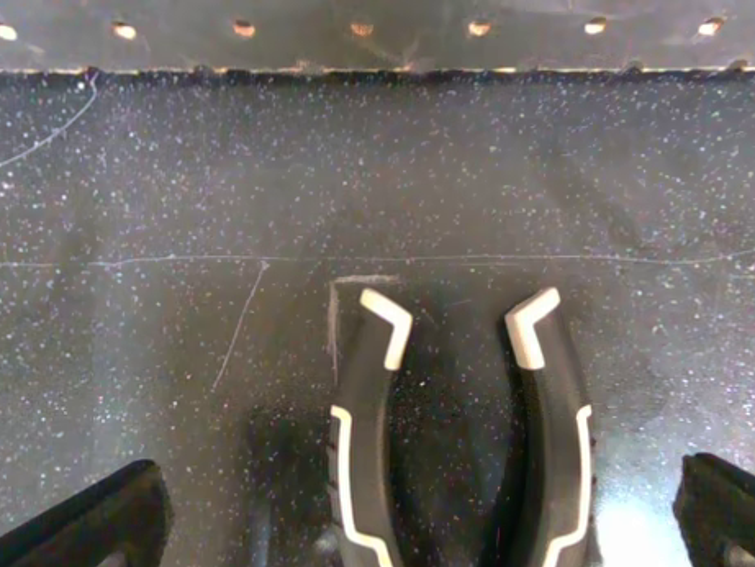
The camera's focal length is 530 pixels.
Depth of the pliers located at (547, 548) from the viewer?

108 millimeters

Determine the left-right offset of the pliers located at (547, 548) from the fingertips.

27 millimeters to the right

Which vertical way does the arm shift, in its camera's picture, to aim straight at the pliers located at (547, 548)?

Down

